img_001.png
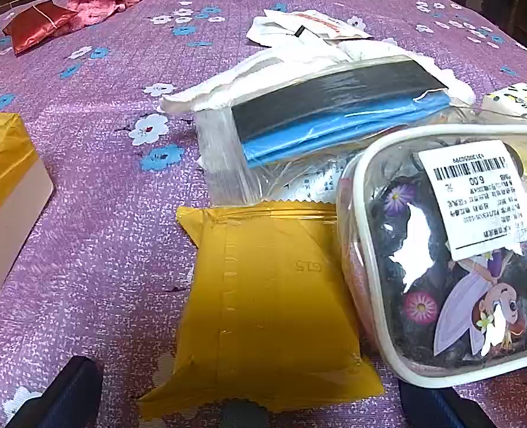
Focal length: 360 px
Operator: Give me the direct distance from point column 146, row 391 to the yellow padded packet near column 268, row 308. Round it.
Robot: 5 centimeters
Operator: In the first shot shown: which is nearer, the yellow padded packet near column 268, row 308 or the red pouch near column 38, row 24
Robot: the yellow padded packet
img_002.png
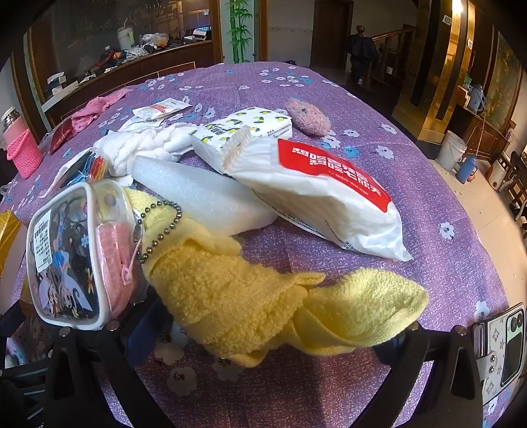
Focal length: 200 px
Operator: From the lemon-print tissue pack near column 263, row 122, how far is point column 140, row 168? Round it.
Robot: 10 centimeters
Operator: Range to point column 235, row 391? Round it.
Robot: 7 centimeters
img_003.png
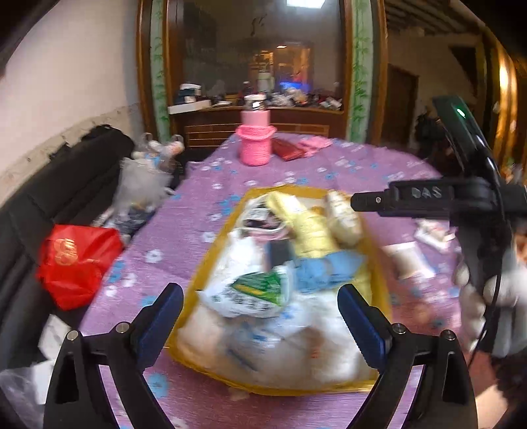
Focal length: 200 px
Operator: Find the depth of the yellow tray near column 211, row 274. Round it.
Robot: 21 centimeters
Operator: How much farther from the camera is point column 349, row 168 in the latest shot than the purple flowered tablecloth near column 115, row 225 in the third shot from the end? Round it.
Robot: 37 centimeters
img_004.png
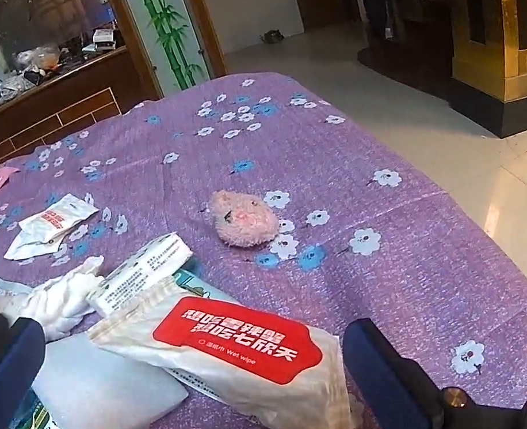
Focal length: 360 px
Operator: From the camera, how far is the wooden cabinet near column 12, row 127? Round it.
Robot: 94 centimeters
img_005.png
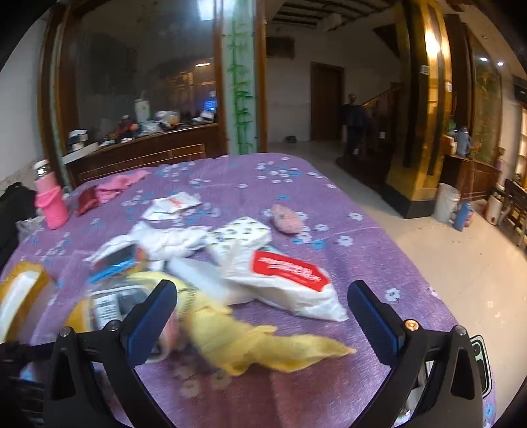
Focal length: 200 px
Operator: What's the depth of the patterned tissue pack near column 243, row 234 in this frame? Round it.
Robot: 24 centimeters
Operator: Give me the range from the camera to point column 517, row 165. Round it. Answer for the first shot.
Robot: 8 centimeters
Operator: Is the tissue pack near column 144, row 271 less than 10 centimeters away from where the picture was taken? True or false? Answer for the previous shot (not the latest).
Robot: false
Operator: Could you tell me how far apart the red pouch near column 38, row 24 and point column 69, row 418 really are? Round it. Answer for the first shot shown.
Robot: 42 centimeters
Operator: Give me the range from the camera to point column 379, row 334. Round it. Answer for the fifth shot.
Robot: 7 centimeters
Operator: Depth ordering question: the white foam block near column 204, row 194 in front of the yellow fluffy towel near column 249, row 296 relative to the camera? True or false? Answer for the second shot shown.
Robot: false
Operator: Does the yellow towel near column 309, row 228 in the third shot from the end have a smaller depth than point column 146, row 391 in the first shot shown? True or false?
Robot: false
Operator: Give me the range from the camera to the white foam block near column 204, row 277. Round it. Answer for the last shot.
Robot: 19 centimeters
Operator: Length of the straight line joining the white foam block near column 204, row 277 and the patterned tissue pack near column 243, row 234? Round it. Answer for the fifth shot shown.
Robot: 7 centimeters
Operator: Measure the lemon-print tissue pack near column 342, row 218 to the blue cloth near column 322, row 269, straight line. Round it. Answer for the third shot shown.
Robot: 9 centimeters
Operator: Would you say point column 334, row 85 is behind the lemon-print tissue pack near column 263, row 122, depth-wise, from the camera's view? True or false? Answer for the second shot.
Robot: true
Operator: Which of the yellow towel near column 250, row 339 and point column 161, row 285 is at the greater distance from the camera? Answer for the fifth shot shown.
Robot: the yellow towel near column 250, row 339
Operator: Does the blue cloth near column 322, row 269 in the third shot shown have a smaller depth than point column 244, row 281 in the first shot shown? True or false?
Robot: false
